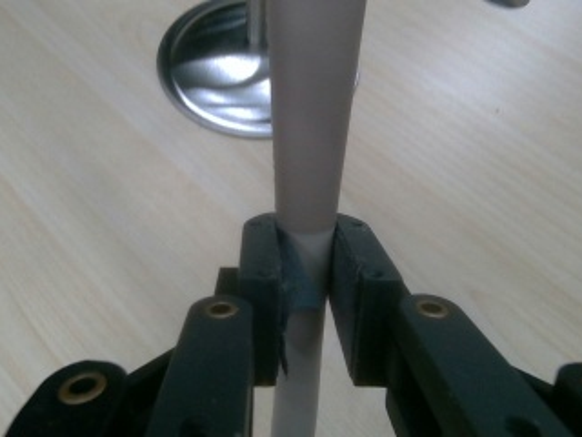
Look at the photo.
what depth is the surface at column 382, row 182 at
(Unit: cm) 25.9 cm
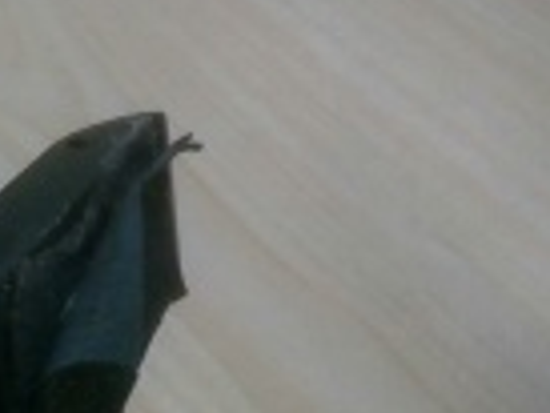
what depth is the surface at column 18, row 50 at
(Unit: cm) 20.9 cm
